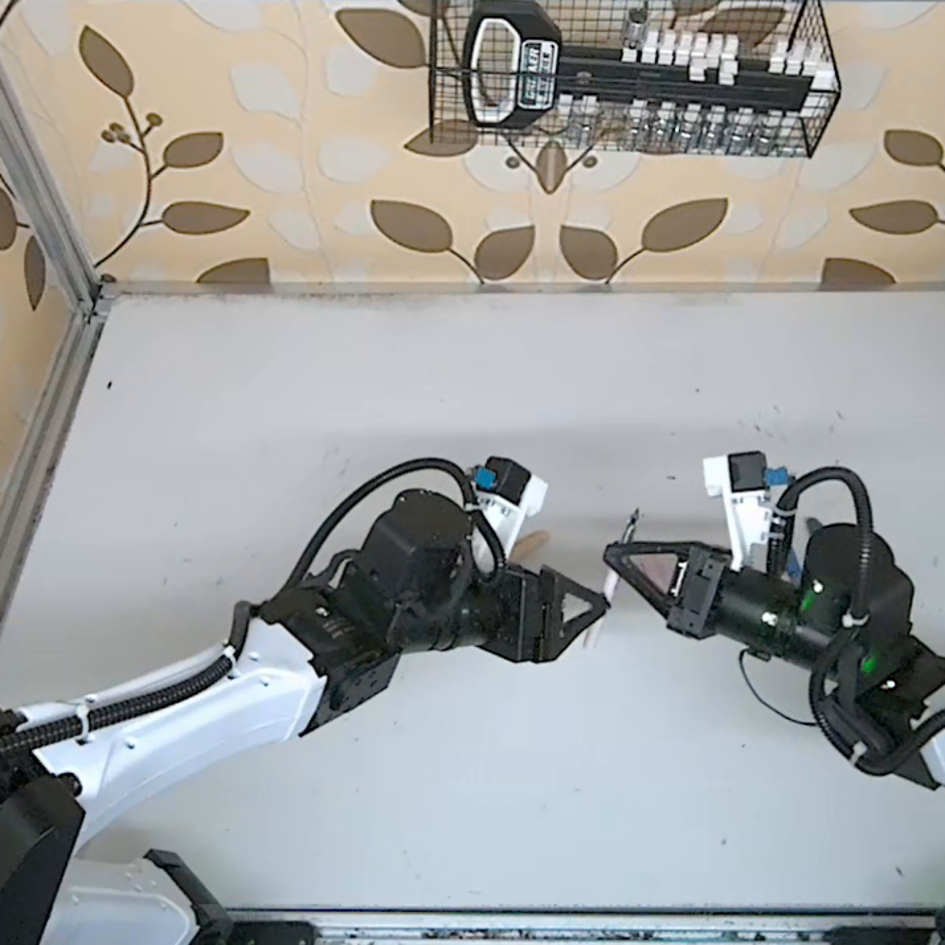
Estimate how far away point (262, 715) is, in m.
0.560
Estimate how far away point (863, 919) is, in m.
0.784
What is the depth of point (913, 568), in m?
0.973
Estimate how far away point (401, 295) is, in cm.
122.2
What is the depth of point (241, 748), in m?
0.563
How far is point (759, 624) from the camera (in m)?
0.715
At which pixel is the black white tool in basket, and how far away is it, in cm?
(516, 65), 84.6 cm
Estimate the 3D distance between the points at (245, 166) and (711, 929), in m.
0.892
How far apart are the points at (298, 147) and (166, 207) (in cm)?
19.9
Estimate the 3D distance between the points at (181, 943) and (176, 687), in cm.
23.9
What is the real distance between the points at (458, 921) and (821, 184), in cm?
85.9
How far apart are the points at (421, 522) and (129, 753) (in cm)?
23.1
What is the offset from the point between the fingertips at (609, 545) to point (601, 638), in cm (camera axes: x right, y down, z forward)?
-0.7, 7.5, -0.4
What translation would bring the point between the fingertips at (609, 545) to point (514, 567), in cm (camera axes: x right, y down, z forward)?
-8.0, 0.7, -5.9
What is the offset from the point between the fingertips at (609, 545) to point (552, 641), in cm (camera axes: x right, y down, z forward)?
-5.2, 5.9, -7.6
